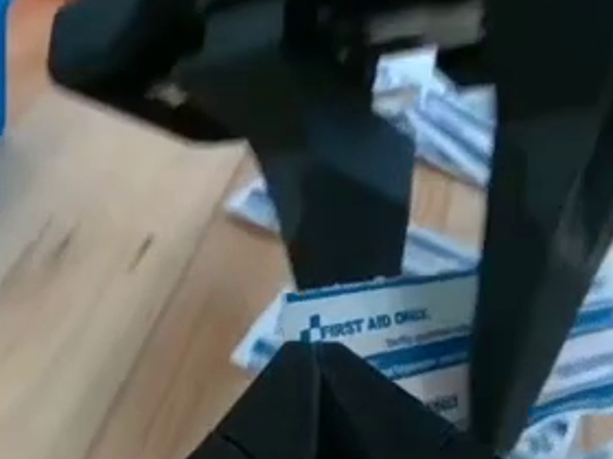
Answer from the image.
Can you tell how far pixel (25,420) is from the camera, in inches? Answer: 7 in
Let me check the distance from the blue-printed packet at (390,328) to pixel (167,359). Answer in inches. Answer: 4 in
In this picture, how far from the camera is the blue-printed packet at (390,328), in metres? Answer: 0.11 m
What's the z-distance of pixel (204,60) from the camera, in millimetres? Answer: 134 mm
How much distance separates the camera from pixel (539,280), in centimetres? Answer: 11 cm
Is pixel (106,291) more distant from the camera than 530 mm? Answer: nope
